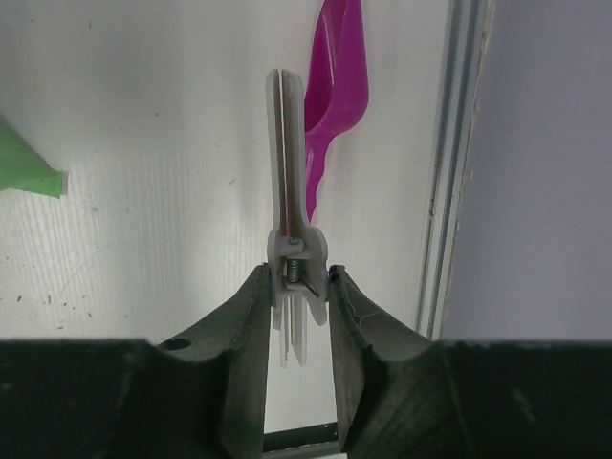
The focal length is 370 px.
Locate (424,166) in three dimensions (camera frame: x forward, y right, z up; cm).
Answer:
(35.9, 11.4, 6.2)

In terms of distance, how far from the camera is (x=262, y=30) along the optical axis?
0.29m

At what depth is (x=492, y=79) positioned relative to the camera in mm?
364

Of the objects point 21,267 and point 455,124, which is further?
point 455,124

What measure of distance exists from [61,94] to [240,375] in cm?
29.3

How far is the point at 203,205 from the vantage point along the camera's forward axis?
318 mm

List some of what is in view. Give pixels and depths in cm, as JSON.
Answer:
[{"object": "long white clip", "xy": [287, 163], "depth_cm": 14.6}, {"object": "magenta scoop", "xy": [337, 76], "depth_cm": 25.5}]

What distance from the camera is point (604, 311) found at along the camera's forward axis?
0.904 feet

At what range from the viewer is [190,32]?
28.0cm

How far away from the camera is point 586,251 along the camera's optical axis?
286 mm

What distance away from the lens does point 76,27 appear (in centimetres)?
26.2

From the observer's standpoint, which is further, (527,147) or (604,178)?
(527,147)

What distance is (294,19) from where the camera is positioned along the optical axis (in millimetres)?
294

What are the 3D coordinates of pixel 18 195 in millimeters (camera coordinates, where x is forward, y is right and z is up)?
(282, -220, 27)

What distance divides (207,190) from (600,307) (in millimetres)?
320

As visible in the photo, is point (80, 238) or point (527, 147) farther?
point (527, 147)

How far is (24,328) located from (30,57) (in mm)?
214

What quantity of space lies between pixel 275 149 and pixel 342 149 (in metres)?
0.20
